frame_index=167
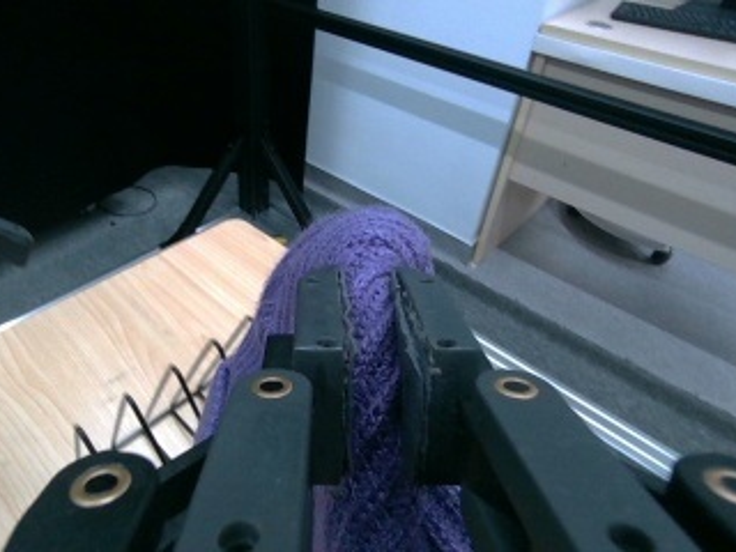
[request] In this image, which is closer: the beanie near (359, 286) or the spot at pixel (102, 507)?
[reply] It looks like the spot at pixel (102, 507) is nearer.
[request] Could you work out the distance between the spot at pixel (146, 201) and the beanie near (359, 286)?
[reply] Approximately 1.91 metres.
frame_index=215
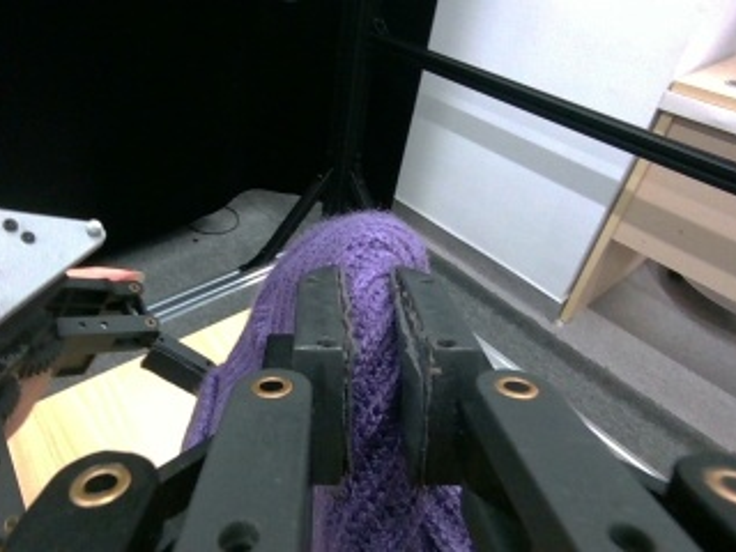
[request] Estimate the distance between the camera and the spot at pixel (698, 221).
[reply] 1.24 metres or so.
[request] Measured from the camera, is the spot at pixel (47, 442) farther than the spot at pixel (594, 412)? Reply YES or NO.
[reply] NO.
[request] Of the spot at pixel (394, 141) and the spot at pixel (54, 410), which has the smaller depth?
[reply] It's the spot at pixel (54, 410).
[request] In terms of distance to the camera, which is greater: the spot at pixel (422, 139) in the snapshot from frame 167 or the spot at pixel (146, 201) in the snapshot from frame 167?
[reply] The spot at pixel (146, 201) in the snapshot from frame 167.
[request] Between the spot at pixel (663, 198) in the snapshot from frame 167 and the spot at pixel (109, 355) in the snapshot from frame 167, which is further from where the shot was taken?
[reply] The farther one is the spot at pixel (663, 198) in the snapshot from frame 167.
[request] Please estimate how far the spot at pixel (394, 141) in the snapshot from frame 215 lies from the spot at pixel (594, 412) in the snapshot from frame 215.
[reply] Just about 0.91 metres.
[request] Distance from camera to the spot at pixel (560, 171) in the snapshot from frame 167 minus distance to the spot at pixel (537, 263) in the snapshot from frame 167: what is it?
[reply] Estimated -0.33 metres.
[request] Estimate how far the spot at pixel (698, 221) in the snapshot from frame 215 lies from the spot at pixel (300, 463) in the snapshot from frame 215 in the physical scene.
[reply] Around 1.43 metres, point to point.
